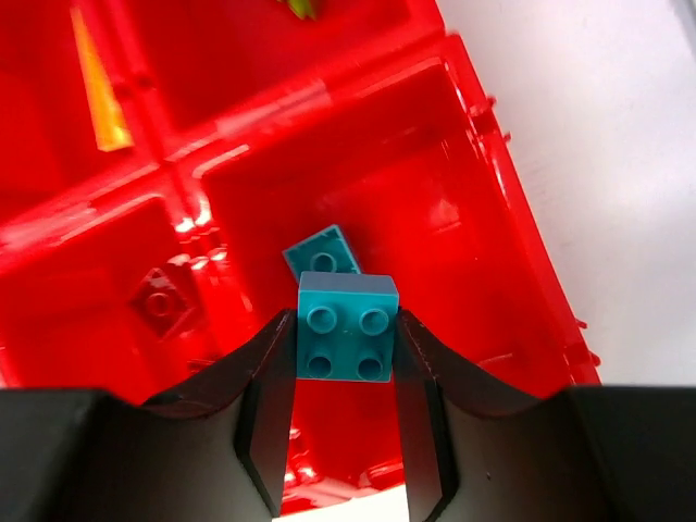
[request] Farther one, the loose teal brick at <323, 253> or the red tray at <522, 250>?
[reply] the loose teal brick
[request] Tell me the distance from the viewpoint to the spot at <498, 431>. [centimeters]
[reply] 4.4 centimeters
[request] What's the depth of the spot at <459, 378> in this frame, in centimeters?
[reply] 8.5 centimeters
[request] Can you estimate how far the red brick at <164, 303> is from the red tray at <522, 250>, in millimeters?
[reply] 186 millimeters
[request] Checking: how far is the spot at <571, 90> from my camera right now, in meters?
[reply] 0.215 meters
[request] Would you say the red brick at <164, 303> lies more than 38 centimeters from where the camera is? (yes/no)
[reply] no
